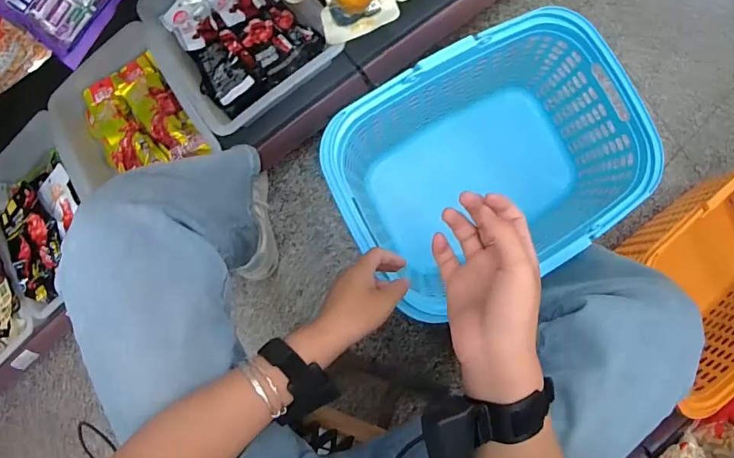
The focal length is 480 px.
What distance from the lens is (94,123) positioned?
72.4cm

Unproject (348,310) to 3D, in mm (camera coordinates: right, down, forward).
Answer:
(-16, 75, 434)

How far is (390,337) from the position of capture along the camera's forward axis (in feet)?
2.745

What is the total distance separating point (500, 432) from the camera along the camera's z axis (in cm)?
31.3

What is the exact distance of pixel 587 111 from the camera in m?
0.695

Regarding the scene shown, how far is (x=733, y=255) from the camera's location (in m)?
0.774

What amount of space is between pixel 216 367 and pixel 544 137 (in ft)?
2.219

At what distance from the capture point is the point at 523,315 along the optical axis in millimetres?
301

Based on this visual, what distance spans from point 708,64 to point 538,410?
96.0 centimetres

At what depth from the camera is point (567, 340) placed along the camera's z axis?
0.397m

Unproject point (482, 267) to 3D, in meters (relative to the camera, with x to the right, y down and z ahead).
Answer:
(0.088, 0.031, 0.357)

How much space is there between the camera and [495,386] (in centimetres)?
30.9

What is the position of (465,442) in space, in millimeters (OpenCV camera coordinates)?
(70, 154, 312)

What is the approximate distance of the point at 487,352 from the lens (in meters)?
0.311
